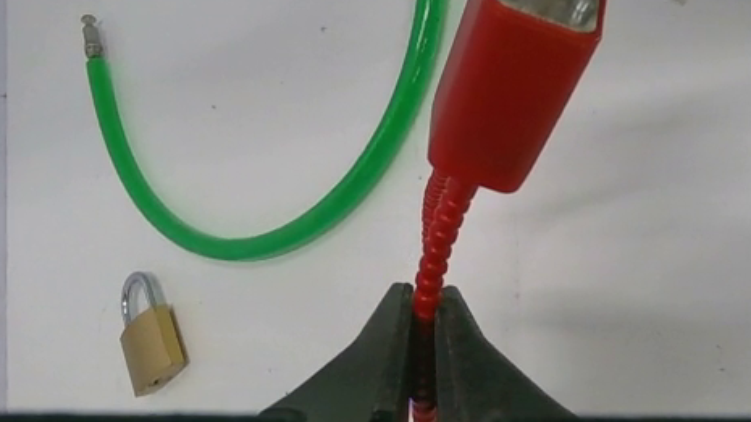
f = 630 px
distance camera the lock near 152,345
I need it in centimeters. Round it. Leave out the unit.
37

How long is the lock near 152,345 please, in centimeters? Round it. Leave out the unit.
8

